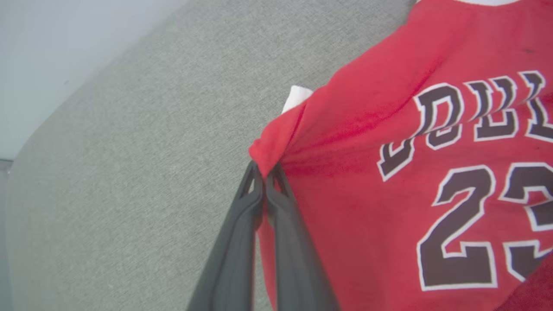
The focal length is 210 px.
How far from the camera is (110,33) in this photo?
14.94 inches

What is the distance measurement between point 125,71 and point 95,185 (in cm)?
14.5

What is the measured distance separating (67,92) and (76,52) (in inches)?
4.01

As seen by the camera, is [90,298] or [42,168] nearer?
[90,298]

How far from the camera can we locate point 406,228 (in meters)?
0.137

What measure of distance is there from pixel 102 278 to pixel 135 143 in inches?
5.31

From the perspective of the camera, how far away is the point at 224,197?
18.1 cm

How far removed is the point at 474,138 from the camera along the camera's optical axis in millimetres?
139

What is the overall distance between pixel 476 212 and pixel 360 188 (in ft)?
0.232

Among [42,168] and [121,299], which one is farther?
[42,168]

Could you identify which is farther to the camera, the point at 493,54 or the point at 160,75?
the point at 160,75

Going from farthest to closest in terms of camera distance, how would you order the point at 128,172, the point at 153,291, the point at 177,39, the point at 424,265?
the point at 177,39 > the point at 128,172 > the point at 153,291 > the point at 424,265

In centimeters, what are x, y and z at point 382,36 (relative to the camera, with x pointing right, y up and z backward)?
(9.1, 9.6, -17.9)

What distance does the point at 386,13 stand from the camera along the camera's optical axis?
18.4 cm

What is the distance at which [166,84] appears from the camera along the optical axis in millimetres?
232

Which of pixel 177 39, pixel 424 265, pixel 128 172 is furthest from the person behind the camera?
pixel 177 39

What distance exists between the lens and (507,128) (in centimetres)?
13.5

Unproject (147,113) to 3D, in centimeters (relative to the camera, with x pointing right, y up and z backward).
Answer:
(-13.9, 3.9, -22.9)

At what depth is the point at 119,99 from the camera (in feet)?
0.829

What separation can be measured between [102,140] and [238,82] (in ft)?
0.574

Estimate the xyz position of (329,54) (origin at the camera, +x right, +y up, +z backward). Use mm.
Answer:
(48, 84, -187)

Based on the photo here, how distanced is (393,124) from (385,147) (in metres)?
0.017

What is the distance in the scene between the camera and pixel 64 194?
0.781 feet
